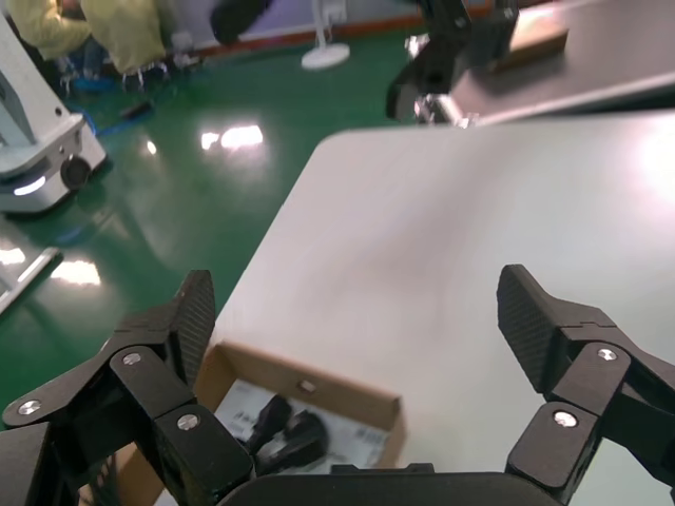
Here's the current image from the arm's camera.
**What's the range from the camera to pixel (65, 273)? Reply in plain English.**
From the viewpoint of this photo, pixel (65, 273) is 195 centimetres away.

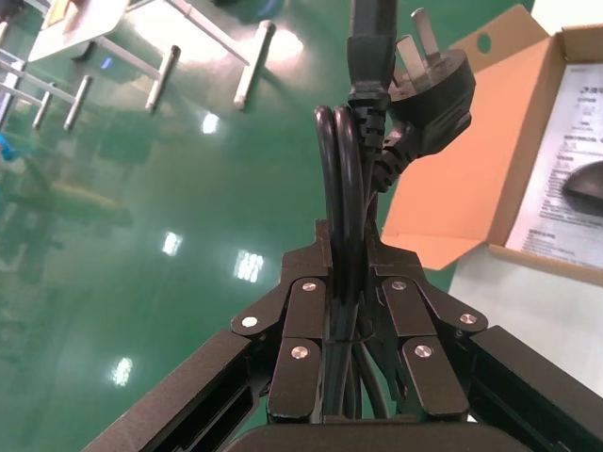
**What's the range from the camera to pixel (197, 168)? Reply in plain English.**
From the viewpoint of this photo, pixel (197, 168) is 219 centimetres away.

